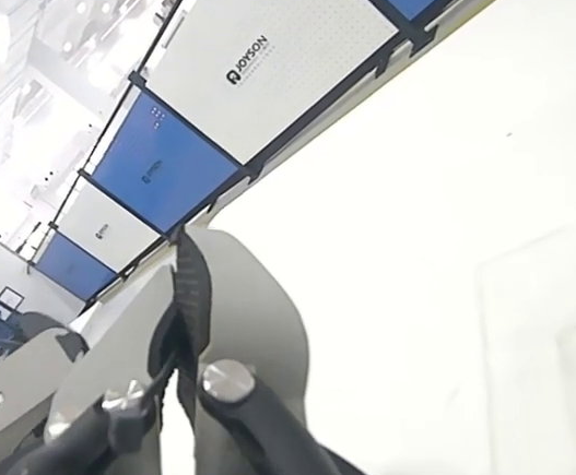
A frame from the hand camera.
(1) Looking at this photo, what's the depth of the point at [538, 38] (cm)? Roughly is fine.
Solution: Around 39 cm.
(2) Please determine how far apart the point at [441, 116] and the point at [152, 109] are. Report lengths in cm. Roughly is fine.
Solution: Around 290 cm.
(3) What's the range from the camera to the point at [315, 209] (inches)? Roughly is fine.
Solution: Around 19 in.
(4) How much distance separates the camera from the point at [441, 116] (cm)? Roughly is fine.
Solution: Around 42 cm.
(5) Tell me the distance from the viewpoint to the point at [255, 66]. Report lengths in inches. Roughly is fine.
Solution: Around 107 in.
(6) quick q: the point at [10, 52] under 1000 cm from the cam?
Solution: Yes.
